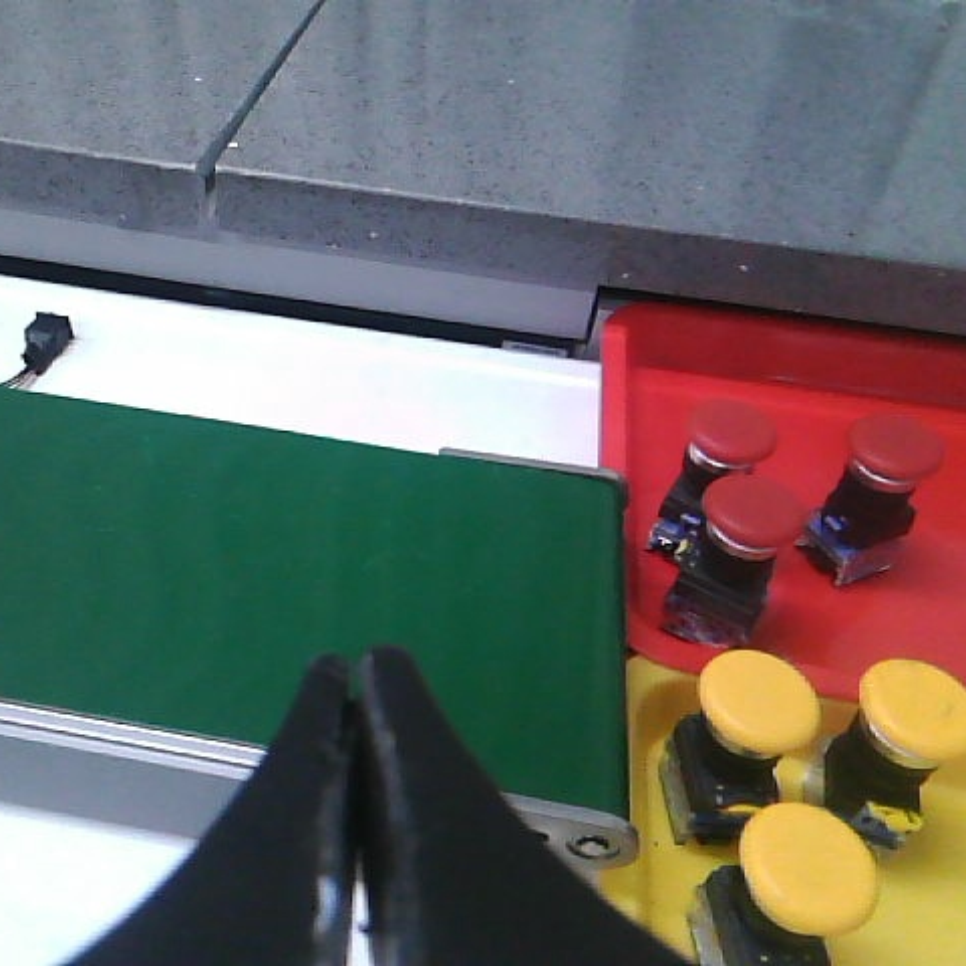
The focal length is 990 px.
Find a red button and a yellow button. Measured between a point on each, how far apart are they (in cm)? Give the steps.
Red button: pixel (731, 433), depth ≈ 42.0 cm
Yellow button: pixel (808, 866), depth ≈ 28.5 cm
Difference in the image plane ≈ 13.0 cm
Depth difference = 42.0 - 28.5 = 13.5 cm
Distance = √(difference in the image plane² + depth difference²) = √(13.0² + 13.5²) = 18.7 cm
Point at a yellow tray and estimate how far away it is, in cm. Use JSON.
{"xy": [936, 914], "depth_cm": 35.0}
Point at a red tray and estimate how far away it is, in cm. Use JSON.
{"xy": [816, 377], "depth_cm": 55.9}
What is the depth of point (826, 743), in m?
0.384
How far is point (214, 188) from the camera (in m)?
0.548
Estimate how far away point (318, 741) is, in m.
0.090
